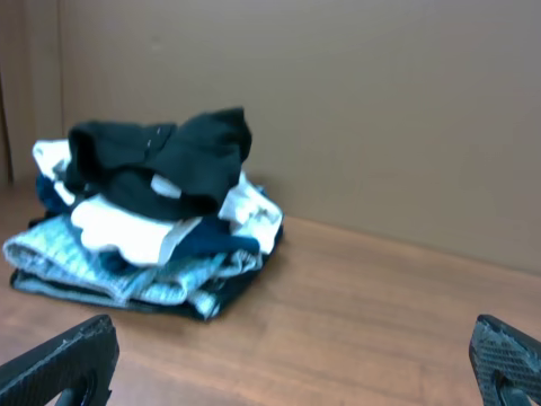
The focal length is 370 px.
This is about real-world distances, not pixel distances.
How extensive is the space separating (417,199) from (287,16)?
0.347 m

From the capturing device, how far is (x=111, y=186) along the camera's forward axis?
0.367 m

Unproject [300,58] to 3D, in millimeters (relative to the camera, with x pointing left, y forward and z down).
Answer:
(-46, 550, -219)

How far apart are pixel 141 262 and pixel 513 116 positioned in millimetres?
531

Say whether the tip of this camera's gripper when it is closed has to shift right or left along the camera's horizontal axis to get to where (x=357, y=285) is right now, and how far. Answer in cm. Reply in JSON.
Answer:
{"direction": "right", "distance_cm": 11.2}

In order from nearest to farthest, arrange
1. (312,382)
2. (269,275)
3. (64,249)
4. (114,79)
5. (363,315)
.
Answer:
(312,382) → (64,249) → (363,315) → (269,275) → (114,79)

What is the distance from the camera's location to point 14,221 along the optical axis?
0.509 meters

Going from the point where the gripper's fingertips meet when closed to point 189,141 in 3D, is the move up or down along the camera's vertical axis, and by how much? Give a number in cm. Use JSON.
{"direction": "up", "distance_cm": 10.4}

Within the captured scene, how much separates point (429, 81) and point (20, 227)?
0.597m

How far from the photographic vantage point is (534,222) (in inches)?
21.84

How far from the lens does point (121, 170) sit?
1.246ft

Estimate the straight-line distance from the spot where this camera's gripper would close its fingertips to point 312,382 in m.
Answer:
0.269

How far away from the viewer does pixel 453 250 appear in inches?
23.79

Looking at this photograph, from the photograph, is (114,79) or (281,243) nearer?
(281,243)

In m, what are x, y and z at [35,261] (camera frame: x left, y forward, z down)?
(0.231, 0.376, 0.057)

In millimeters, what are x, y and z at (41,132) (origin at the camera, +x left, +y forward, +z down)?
(398, 663, -123)

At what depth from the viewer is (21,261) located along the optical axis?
37.6 cm

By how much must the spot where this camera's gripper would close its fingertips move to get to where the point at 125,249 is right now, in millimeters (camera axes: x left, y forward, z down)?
(133, 237, 7)

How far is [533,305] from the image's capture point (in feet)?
1.643

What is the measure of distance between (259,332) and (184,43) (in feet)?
1.490

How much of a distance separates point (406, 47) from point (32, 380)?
1.838 feet

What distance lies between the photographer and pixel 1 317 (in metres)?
0.353

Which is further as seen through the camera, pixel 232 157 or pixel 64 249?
pixel 232 157

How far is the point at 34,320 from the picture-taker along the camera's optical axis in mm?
353

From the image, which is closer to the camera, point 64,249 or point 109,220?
point 109,220

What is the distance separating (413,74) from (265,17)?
9.18 inches

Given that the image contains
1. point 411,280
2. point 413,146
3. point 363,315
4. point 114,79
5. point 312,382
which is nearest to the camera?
point 312,382
